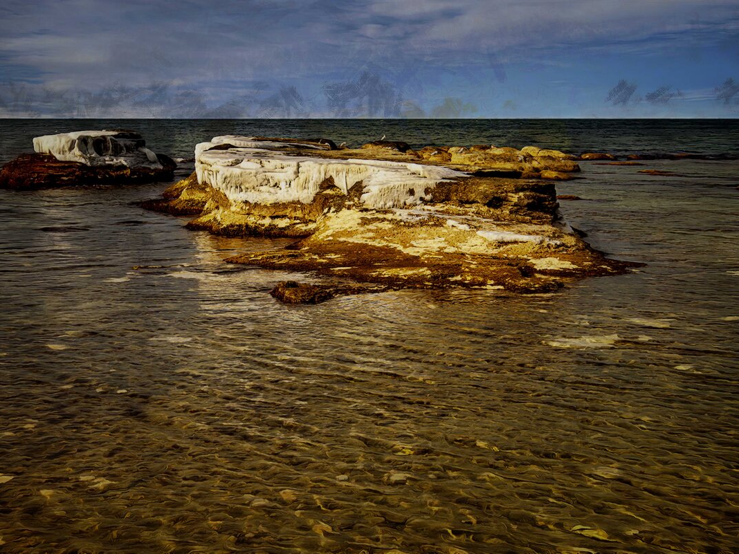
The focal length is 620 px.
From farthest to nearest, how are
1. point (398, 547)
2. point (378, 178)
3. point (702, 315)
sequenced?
point (378, 178) > point (702, 315) > point (398, 547)

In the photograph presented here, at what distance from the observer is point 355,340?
4.69 meters

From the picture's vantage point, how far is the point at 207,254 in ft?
27.3

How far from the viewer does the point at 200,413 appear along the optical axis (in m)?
3.48

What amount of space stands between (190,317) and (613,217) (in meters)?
9.13

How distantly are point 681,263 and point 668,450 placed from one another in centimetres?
516

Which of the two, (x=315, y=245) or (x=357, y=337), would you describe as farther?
(x=315, y=245)

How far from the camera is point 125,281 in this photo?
6695mm

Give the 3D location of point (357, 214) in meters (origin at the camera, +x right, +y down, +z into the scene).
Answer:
(-0.17, -0.86, 8.42)

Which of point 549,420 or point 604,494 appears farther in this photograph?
point 549,420

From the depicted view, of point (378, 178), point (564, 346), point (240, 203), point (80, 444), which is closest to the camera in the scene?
point (80, 444)

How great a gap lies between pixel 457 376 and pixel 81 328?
121 inches

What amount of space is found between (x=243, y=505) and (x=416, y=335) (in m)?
2.38

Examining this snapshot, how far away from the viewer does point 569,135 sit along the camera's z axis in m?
69.2

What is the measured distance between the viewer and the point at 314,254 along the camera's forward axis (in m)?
7.68

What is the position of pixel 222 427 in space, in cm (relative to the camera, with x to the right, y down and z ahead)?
(-79, 81, 333)

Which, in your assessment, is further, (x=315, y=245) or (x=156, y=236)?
(x=156, y=236)

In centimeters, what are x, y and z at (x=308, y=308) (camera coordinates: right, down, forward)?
(-55, 28, 558)

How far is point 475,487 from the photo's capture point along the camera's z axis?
2782 mm

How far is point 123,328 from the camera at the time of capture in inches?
197

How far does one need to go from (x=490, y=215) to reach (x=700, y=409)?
15.3 feet

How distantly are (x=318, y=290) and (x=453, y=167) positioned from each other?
4051 millimetres

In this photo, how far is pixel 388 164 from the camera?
890cm
